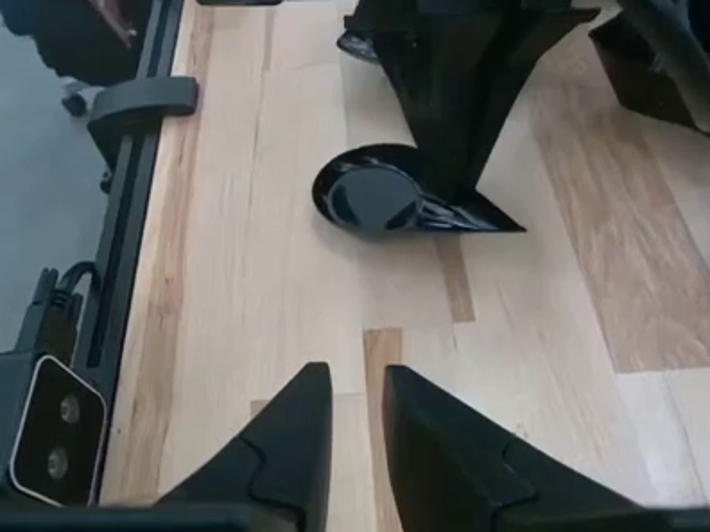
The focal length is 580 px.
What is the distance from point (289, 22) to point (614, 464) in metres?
0.302

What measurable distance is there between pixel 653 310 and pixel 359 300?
4.38 inches

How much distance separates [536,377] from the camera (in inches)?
8.54

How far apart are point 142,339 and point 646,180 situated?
0.749ft

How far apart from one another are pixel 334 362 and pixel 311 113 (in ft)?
0.484

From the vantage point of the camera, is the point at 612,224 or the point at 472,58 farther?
the point at 612,224

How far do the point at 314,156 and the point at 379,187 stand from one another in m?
0.051

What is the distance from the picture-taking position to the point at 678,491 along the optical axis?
7.51 inches

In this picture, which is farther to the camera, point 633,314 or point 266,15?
point 266,15

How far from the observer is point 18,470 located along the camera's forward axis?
0.524 feet

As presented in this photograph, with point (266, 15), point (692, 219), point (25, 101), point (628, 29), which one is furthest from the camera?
point (25, 101)

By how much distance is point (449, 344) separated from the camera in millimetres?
228

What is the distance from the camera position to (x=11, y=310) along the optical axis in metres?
1.317

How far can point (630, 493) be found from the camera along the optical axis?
192mm

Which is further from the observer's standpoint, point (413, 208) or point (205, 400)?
point (413, 208)

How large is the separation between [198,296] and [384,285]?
8.2cm

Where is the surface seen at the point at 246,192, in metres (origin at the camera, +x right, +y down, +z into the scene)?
(-0.054, -0.036, 0.285)

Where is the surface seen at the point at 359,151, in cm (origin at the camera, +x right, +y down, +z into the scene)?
(0.1, -5.3, 27.1)

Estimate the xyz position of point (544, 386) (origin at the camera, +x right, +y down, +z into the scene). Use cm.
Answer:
(6.8, 4.4, 21.5)

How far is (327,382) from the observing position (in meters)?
0.096

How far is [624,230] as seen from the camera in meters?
0.250

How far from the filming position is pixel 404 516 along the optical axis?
0.091 metres

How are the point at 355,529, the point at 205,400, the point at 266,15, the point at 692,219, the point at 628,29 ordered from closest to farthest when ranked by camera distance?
the point at 355,529
the point at 205,400
the point at 692,219
the point at 628,29
the point at 266,15
